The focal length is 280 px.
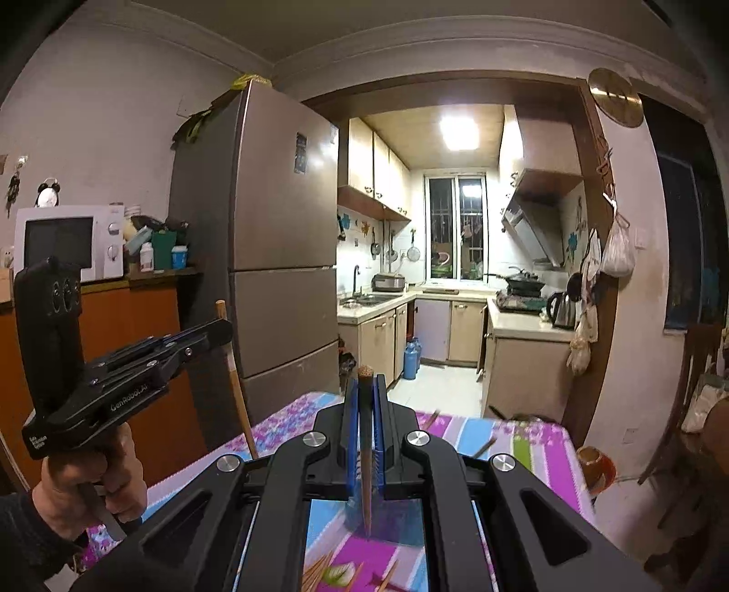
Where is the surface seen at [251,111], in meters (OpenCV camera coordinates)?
(-0.376, -0.674, 0.720)

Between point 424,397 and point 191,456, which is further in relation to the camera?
point 424,397

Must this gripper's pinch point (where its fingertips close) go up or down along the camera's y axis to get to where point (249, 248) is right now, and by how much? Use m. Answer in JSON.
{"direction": "up", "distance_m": 0.232}

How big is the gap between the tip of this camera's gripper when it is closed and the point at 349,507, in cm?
32.9

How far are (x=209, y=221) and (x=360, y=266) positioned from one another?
2.16m

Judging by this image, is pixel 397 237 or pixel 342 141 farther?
pixel 397 237

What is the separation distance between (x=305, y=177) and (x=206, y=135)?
471 mm

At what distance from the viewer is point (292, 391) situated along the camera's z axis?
1.05 meters

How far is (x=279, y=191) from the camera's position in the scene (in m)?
0.90

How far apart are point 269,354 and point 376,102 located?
1.46 m

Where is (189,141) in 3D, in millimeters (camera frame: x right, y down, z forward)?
(-758, -739, 887)

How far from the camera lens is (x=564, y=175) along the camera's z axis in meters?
1.13

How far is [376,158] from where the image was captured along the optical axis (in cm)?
219.1

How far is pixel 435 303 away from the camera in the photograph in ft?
9.69

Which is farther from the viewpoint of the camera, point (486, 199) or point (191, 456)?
point (486, 199)

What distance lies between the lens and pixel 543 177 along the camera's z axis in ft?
4.09

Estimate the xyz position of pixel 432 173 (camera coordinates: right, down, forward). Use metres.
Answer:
(0.882, -1.738, 3.199)

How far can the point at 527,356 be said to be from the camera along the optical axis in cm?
132.7

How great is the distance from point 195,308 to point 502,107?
7.637ft

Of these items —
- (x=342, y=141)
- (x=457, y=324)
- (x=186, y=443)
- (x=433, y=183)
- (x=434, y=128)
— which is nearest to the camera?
(x=186, y=443)

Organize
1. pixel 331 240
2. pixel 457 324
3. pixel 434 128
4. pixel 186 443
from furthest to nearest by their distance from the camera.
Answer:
pixel 457 324 → pixel 434 128 → pixel 331 240 → pixel 186 443

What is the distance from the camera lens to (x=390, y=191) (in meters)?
2.55

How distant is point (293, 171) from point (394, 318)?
162.2 cm

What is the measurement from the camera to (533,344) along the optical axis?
4.274 ft

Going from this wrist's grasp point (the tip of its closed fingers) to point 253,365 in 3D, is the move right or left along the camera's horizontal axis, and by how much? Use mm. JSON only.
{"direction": "left", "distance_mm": 368}

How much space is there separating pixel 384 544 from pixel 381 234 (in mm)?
3365

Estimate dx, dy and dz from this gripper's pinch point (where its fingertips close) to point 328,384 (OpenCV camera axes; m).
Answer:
(-0.162, 0.309, 1.149)
